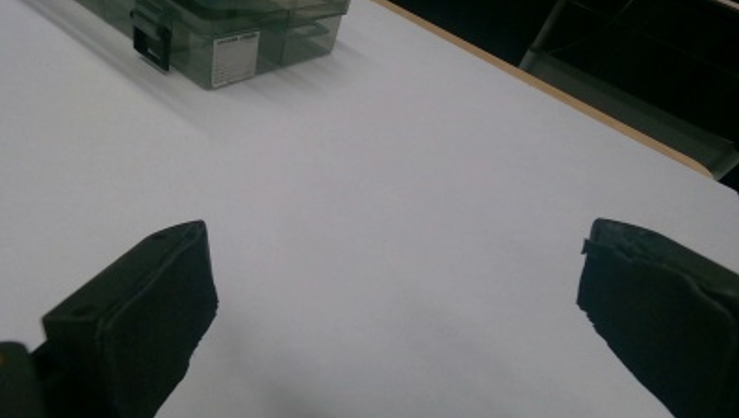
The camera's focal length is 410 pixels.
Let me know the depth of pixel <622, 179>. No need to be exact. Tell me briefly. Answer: 32 cm, roughly.
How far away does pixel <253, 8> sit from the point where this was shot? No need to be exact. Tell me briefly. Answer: Somewhere near 23 cm.
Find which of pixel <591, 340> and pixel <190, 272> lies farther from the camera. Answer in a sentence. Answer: Pixel <591, 340> is farther.
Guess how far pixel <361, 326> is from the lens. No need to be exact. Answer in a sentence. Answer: Its depth is about 16 cm.
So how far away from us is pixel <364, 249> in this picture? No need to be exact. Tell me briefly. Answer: Somewhere near 18 cm.
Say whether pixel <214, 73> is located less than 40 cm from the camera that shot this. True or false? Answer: True
